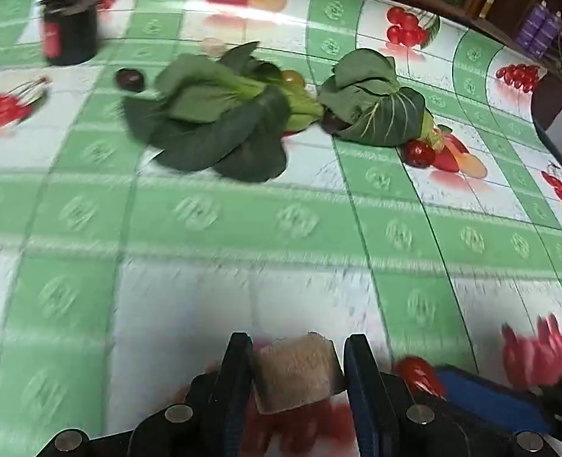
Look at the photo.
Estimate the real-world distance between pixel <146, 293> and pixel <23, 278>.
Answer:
6.9 centimeters.
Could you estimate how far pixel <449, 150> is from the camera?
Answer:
32.8 centimeters.
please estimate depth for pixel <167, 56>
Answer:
31.7 centimeters.
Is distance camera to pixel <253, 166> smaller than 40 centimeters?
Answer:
Yes.
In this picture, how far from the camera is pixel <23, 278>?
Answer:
15.6 centimeters.
